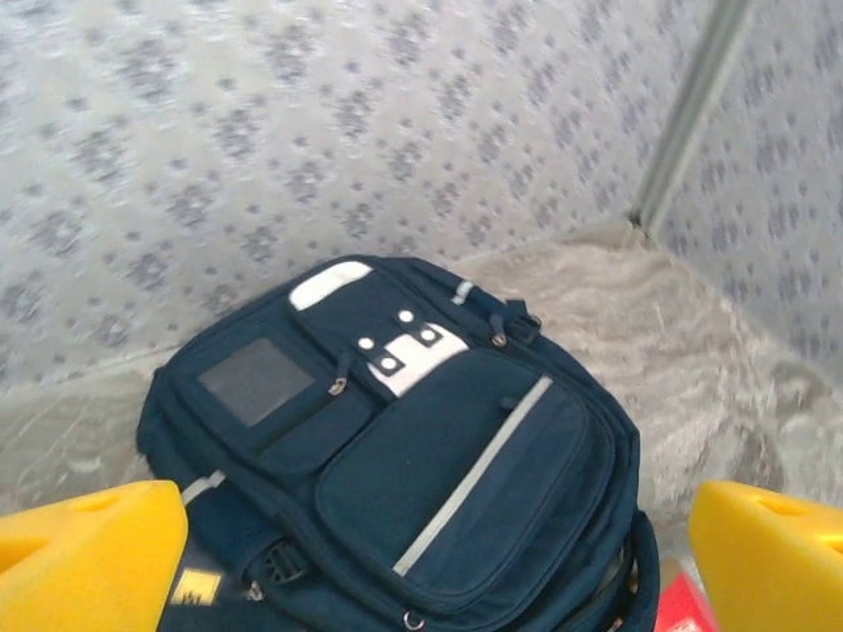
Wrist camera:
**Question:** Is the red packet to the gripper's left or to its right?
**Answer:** Right.

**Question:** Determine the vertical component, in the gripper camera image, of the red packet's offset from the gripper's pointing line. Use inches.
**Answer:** 12.7 inches down.

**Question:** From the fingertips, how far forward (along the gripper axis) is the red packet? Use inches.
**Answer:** 8.2 inches.

